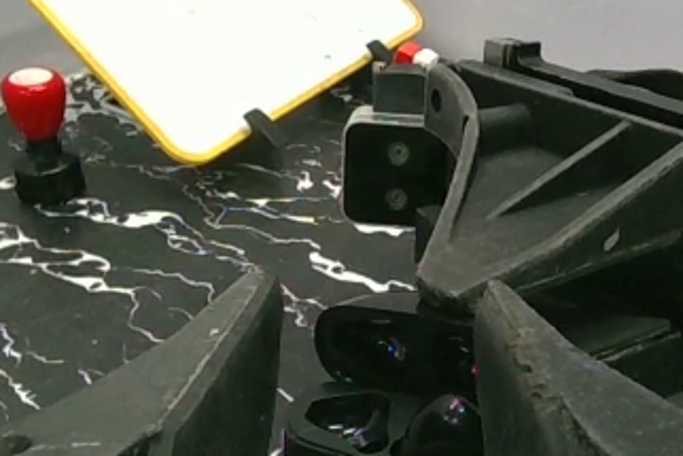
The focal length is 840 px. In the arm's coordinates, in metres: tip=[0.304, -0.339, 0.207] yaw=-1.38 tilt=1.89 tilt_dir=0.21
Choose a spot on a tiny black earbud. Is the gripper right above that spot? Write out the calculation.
Tiny black earbud: at (444, 433)
Going straight down, the gripper lands at: (365, 403)
Gap right in the picture ~ 0.015 m
Gap up in the picture ~ -0.009 m
Picture right, in the arm's axes = (cos(yaw), sin(yaw)) = (cos(-1.38), sin(-1.38)) = (0.190, -0.982)
Picture up, in the arm's axes = (-sin(yaw), cos(yaw)) = (0.982, 0.190)
Move = gap right * picture right + gap up * picture up = 0.015 * (0.190, -0.982) + (-0.009) * (0.982, 0.190) = (-0.006, -0.016) m
Target = tip + move = (0.304, -0.339) + (-0.006, -0.016) = (0.298, -0.355) m
Length of the move = sqrt((-0.006)**2 + (-0.016)**2) = 0.017 m
Lined up (within 0.02 m)? 0.017 < 0.02, so yes
